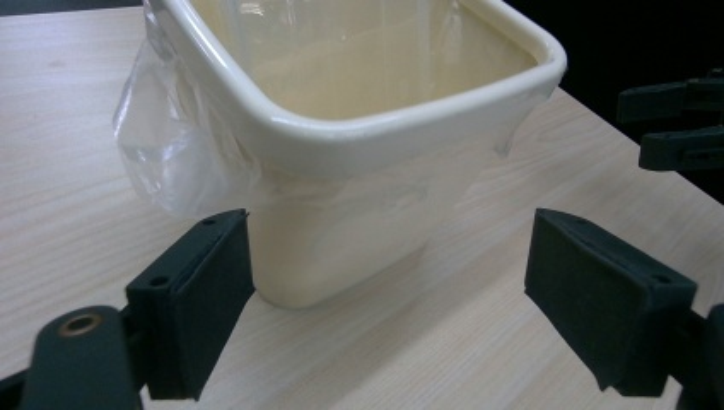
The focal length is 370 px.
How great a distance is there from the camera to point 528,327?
25.3 cm

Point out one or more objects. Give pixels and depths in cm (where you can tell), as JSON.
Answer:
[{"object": "clear plastic bag", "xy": [161, 146]}, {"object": "bin", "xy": [342, 135], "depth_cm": 10.7}]

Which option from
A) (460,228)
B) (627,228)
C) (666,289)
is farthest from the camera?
(627,228)

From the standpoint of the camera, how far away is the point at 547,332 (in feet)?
0.834

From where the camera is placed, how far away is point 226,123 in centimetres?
12.7

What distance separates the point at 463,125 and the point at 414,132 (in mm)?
25

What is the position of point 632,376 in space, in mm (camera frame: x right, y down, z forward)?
(49, 31, 67)

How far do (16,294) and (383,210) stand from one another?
0.656ft

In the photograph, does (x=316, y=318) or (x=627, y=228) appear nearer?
(x=316, y=318)

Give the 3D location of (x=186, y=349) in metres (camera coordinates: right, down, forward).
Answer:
(-0.032, 0.026, 0.066)

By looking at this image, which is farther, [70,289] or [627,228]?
[627,228]

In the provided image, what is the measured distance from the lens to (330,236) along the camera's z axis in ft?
0.572

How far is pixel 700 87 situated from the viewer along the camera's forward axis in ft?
0.858

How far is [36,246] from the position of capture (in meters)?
0.213

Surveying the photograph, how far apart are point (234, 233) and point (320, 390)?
0.149 metres

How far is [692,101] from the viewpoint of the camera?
0.882 feet

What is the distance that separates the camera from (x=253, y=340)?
0.209m

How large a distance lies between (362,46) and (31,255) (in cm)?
24.2
